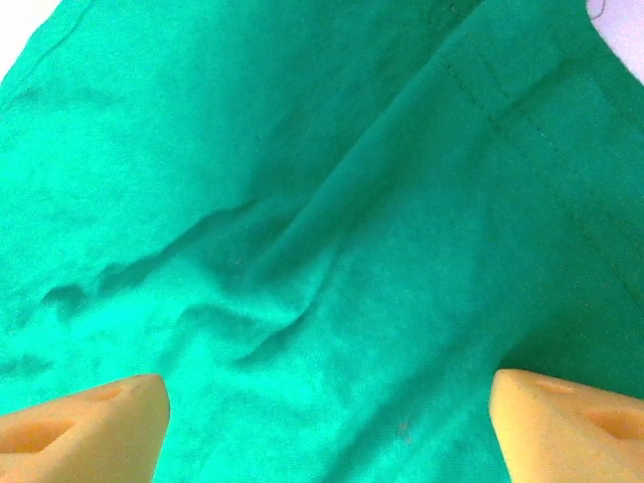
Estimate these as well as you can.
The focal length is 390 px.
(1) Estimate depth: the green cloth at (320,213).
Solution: 11.5 cm
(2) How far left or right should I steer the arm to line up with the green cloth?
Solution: left 0.2 cm
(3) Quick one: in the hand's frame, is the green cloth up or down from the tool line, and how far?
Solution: up 3.0 cm
